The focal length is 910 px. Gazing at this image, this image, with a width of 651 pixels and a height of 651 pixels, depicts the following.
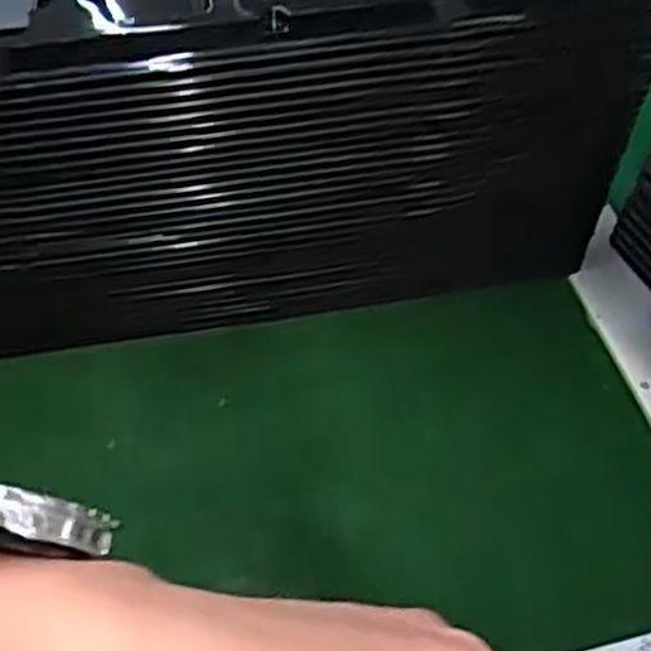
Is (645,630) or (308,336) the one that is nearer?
(645,630)

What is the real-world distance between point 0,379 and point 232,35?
0.195 m

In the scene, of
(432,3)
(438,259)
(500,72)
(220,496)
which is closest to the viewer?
(432,3)

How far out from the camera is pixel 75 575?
0.231 m

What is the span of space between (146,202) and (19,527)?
0.162 m

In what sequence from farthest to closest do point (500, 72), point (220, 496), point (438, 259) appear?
point (438, 259) > point (220, 496) > point (500, 72)

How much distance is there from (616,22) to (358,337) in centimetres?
17.4

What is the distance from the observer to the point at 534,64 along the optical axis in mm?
338

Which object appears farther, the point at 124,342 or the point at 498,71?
the point at 124,342

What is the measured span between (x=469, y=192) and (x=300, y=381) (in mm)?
111

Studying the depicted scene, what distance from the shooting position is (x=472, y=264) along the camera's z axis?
424mm

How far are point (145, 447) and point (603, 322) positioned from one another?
0.711 feet

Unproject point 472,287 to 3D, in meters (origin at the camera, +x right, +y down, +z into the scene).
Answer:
(0.069, -0.018, 0.435)

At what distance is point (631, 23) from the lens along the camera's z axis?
1.077 ft

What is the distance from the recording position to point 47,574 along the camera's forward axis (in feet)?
0.751

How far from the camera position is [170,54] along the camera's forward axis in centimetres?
29.8

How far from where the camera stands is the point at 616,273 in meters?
0.443

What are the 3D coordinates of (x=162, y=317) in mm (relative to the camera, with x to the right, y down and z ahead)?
(-74, -4, 410)

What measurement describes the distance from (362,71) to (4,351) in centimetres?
20.3

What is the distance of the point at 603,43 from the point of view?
1.094ft

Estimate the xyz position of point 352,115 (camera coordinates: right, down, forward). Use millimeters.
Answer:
(10, -80, 345)

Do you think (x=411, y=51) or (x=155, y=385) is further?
(x=155, y=385)

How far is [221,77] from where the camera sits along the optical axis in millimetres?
310
